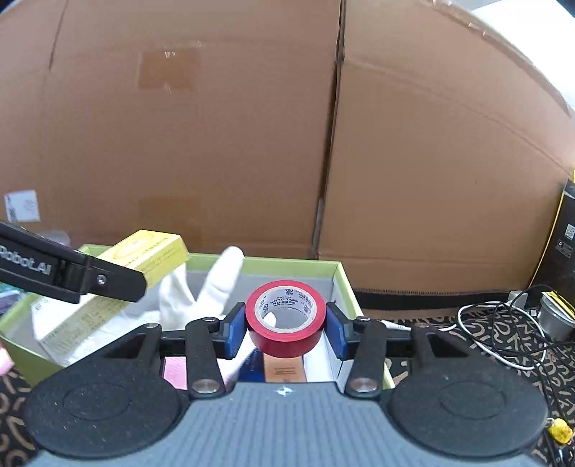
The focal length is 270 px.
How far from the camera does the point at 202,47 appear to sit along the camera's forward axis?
203 mm

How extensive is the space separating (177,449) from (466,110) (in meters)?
0.392

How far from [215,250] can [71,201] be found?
19.1 centimetres

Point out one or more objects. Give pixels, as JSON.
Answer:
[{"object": "white glove", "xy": [201, 295]}, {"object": "medicine box", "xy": [144, 259]}, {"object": "red tape roll", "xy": [288, 320]}, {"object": "metal can", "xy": [553, 320]}]

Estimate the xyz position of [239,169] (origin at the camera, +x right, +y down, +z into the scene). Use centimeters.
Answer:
(-4.6, -7.6, 26.0)

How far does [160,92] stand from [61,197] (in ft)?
0.568

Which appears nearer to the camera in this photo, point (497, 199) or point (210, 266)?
point (210, 266)

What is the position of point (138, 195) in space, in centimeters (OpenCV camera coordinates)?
(-15.7, -5.2, 25.2)

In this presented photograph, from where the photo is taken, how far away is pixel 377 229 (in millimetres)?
301

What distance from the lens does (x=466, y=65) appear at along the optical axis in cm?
22.8

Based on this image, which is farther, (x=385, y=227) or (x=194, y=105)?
(x=385, y=227)

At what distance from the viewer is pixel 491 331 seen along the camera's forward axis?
0.291 meters

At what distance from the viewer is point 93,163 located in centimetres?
22.8

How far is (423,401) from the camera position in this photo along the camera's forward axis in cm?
4.5

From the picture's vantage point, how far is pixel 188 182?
256mm

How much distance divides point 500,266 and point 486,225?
0.104m

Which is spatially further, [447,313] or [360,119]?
[447,313]

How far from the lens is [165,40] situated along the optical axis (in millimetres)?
192
